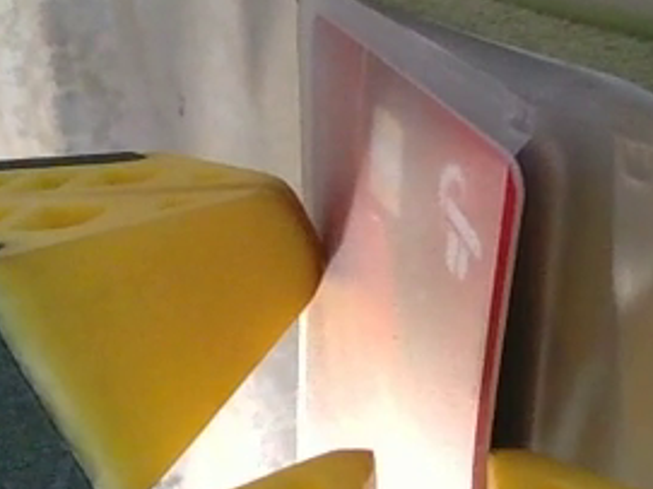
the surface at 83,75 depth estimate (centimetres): 28
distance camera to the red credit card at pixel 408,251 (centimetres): 12
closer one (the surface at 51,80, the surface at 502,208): surface at 502,208
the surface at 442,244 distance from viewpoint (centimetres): 11
